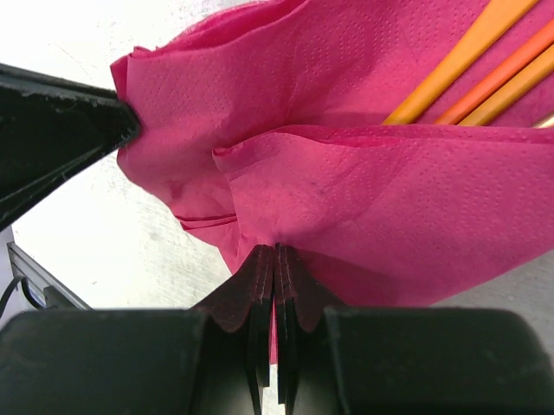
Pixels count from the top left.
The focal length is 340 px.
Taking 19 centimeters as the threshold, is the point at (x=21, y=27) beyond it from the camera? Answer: yep
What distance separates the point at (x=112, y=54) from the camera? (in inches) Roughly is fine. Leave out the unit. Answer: 9
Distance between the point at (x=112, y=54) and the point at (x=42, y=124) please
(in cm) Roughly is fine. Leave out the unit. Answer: 17
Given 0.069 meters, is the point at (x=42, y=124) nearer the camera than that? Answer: nope
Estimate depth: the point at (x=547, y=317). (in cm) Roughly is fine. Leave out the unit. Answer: 10
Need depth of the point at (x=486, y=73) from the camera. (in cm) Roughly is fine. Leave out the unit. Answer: 10
